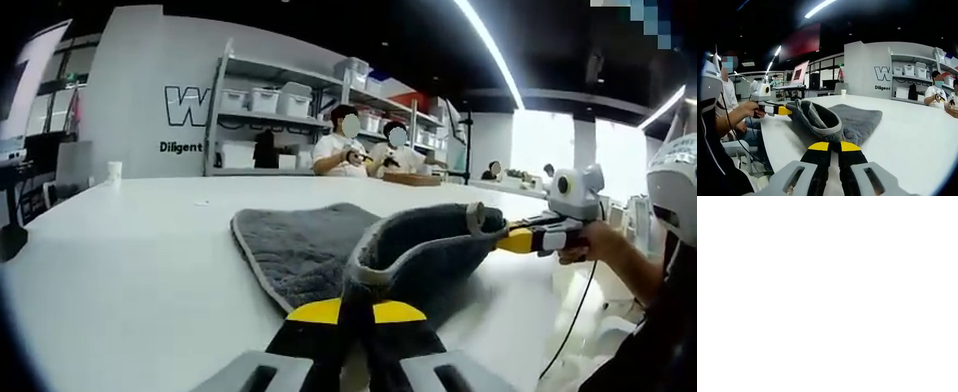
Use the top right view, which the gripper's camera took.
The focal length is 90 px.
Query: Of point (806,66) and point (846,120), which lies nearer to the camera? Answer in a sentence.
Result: Between point (846,120) and point (806,66), the nearer to the camera turns out to be point (846,120).
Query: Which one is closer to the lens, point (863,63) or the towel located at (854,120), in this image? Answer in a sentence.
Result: The nearer to the camera, of point (863,63) and the towel located at (854,120), is the towel located at (854,120).
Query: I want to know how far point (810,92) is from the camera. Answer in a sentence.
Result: Looking through the camera, point (810,92) is about 2.735 metres away.
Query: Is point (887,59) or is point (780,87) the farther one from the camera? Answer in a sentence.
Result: Ranking point (887,59) and point (780,87) by depth, the farther comes out as point (887,59).
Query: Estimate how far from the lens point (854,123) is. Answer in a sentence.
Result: Point (854,123) is at a depth of 0.245 metres.
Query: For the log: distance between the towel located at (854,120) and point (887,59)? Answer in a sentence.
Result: Between the towel located at (854,120) and point (887,59), the distance is 3.361 metres.
